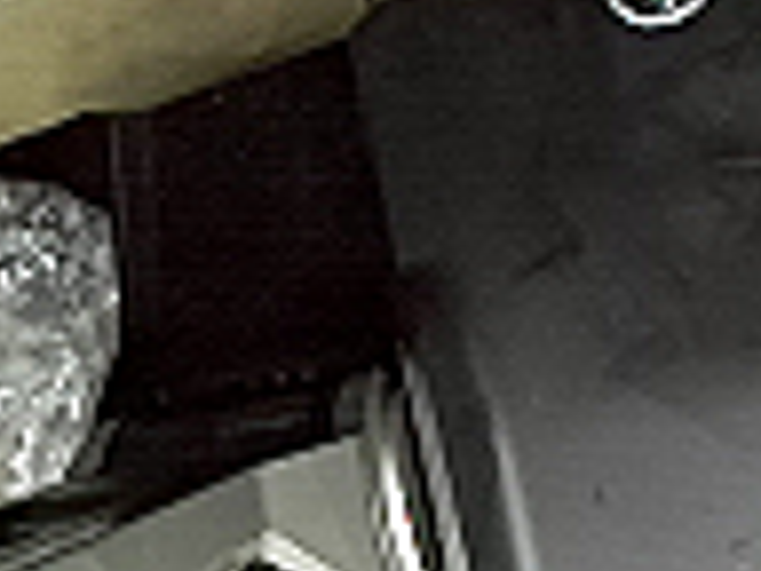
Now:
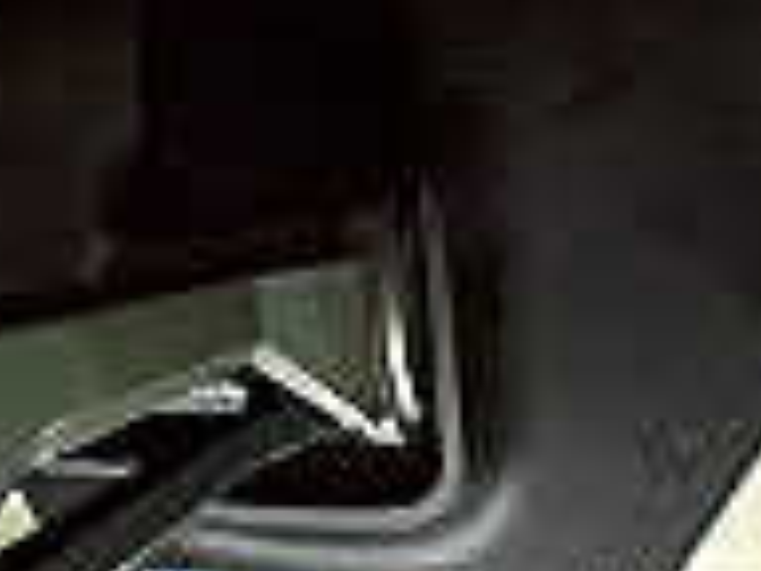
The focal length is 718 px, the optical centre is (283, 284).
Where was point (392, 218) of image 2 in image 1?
[380, 383]
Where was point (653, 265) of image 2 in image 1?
[634, 415]
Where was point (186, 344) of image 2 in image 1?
[198, 555]
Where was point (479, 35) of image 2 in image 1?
[437, 213]
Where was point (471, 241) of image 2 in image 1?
[456, 405]
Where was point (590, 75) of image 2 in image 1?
[544, 241]
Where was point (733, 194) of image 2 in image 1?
[694, 341]
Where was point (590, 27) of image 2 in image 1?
[536, 199]
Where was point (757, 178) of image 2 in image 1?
[713, 324]
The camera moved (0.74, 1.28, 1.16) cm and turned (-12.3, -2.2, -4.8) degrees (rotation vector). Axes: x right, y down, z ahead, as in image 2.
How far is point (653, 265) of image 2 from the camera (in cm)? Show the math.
In image 1: (634, 415)
Lens distortion: small
With the camera's turn undone = (634, 415) rotated by (12.3, 2.2, 4.8) degrees = (655, 291)
Shift in y = 291 - 265 = 26 px
Pixels from centre = 291 - 284 = 7 px
Depth = (focal length * move down - pixels from centre * move ahead) / shift = (718 * 1.28 - 7 * 1.16) / 26 = (919.04 - 8.12) / 26 = 910.92 / 26 = 35.0 cm
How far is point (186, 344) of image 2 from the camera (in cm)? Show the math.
In image 1: (198, 555)
Lens distortion: small
With the camera's turn undone = (198, 555) rotated by (12.3, 2.2, 4.8) degrees = (215, 383)
Shift in y = 383 - 344 = 39 px
Pixels from centre = 383 - 284 = 99 px
Depth = (focal length * move down - pixels from centre * move ahead) / shift = (718 * 1.28 - 99 * 1.16) / 39 = (919.04 - 114.84) / 39 = 804.2 / 39 = 20.6 cm
